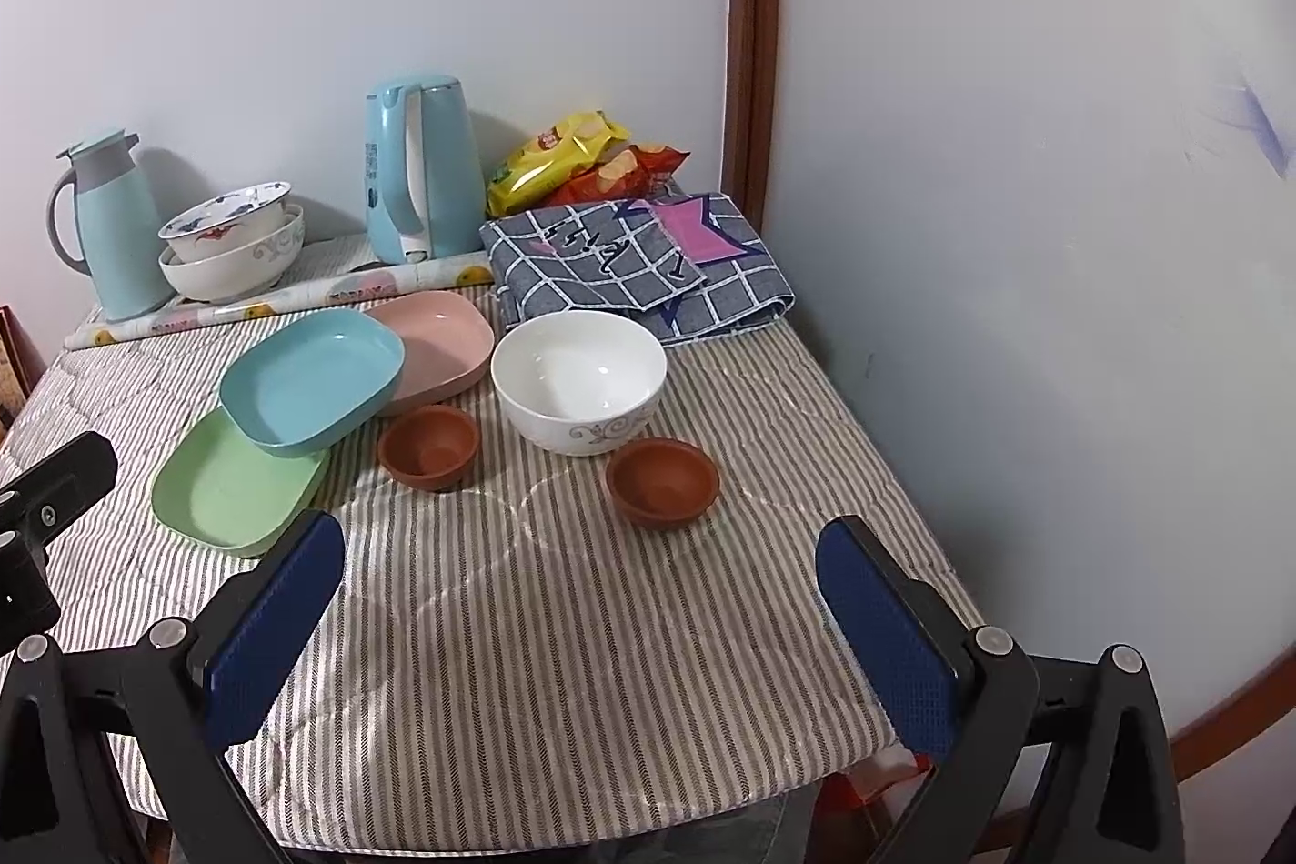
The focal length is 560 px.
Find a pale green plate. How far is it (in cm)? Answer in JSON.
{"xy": [222, 493], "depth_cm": 35.9}
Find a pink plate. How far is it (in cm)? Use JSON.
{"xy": [449, 341], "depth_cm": 50.2}
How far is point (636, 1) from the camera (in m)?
0.613
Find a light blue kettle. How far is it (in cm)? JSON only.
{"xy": [424, 169], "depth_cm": 54.2}
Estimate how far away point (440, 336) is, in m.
0.508
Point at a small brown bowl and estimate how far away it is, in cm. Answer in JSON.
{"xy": [661, 481], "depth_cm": 36.4}
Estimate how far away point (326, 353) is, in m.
0.431
